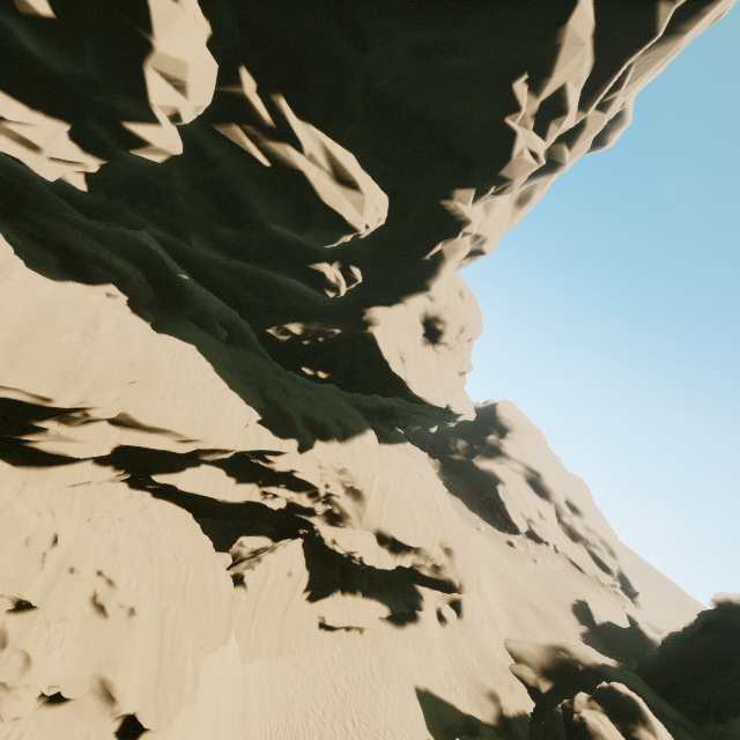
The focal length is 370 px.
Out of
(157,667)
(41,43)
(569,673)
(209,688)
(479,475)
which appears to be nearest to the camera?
(41,43)

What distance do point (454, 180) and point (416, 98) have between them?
12.0 ft

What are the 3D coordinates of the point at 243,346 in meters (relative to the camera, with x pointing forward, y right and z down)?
(26.55, -9.08, -1.70)

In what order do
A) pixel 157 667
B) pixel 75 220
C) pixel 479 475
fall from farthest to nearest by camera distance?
pixel 479 475 → pixel 75 220 → pixel 157 667

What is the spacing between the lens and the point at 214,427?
14.2 meters

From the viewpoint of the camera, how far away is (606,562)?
65000 mm

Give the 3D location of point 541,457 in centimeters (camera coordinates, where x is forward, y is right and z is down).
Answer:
(7681, 3565, 1812)

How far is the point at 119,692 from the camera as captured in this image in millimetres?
8281

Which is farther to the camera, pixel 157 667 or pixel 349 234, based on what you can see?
pixel 349 234

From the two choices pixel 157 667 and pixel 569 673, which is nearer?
pixel 157 667

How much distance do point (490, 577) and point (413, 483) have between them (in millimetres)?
23656

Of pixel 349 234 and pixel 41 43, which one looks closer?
pixel 41 43

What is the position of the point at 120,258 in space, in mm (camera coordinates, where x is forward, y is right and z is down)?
(16297, -10975, -4915)

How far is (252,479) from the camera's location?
56.8 feet

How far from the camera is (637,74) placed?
57.6ft

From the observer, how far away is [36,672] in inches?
303

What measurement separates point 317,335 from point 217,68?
1172 cm

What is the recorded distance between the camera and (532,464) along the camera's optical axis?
72.5 m

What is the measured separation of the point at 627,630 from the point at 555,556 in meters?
19.2

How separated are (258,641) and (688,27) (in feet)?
106

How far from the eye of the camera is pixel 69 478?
11078 mm

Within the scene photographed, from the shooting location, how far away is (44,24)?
732 centimetres

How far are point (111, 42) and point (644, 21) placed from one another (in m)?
19.6
